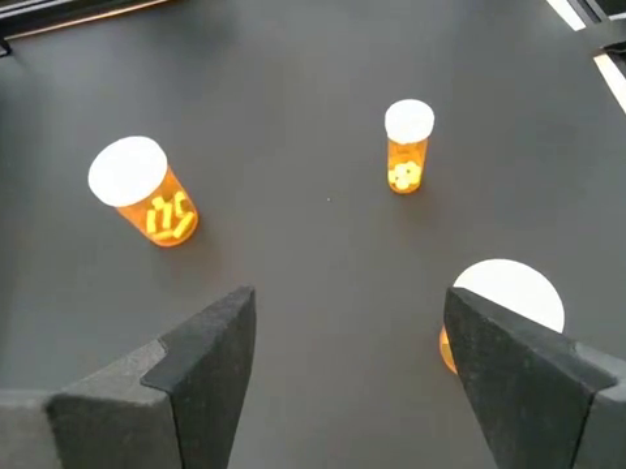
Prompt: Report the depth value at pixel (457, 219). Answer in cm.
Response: 27.1 cm.

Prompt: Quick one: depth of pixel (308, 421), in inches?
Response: 9.0 in.

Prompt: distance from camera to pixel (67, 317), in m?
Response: 0.277 m.

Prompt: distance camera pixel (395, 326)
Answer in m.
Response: 0.245 m.

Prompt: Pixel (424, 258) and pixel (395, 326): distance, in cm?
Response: 4.7 cm.

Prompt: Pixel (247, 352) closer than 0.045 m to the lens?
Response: No.

